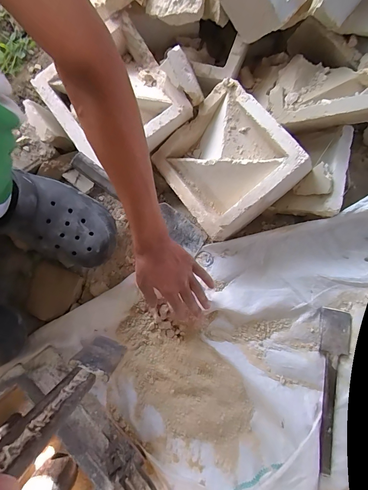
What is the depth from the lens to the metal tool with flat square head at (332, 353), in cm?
52.0
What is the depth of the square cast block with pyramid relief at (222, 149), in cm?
50.5
